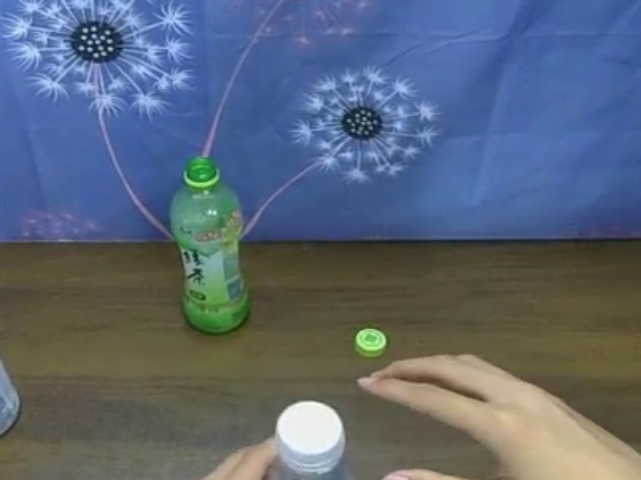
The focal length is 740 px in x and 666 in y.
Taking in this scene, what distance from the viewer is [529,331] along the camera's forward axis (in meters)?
0.77

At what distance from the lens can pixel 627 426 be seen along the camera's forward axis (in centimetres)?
68.1

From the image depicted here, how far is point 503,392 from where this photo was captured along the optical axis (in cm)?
42.2

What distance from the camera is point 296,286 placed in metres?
0.81

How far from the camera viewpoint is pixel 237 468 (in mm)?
471

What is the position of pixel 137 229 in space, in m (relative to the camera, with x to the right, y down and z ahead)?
(-0.210, -0.013, 0.834)

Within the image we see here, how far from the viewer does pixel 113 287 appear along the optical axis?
79.2cm

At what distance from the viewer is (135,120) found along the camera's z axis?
0.72 metres

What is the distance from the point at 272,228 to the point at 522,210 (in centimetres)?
27.4

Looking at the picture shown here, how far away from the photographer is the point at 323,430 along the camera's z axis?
430 millimetres

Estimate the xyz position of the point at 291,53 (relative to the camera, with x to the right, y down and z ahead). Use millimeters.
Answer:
(-27, -190, 666)

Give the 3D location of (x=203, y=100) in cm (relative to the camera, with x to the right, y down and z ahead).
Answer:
(-11.3, -15.0, 69.5)

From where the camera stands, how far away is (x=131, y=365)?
0.70 metres

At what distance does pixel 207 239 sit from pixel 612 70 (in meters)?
0.41

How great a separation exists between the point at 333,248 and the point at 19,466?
414 millimetres

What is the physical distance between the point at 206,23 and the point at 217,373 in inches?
14.05
